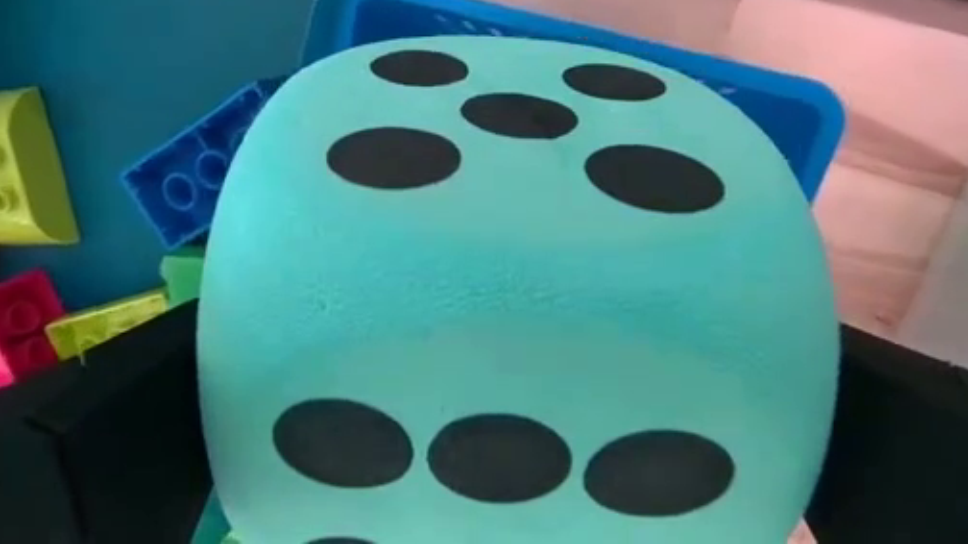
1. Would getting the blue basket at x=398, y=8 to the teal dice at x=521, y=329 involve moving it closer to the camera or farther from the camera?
closer
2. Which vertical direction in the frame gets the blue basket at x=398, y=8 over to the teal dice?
down
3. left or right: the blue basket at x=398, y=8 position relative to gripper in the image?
left
